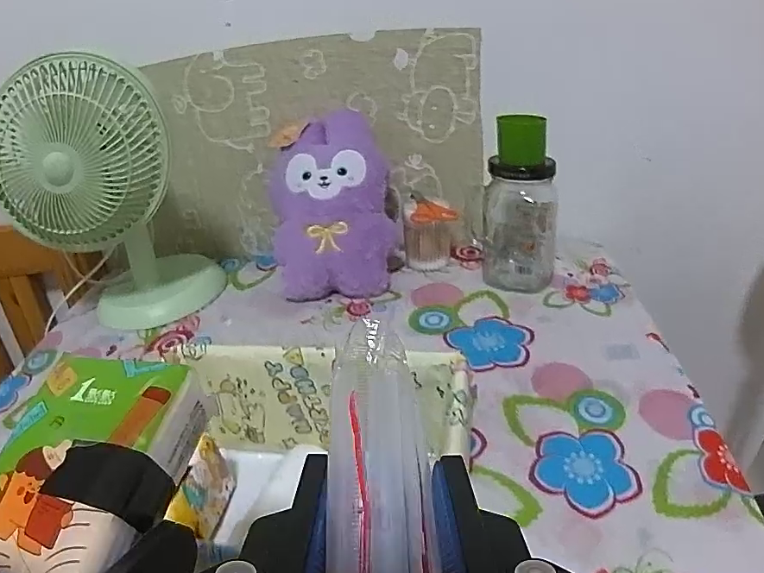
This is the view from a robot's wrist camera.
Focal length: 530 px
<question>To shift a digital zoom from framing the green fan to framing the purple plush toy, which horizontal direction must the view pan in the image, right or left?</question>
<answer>right</answer>
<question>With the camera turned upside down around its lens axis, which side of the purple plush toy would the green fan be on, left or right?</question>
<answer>right</answer>
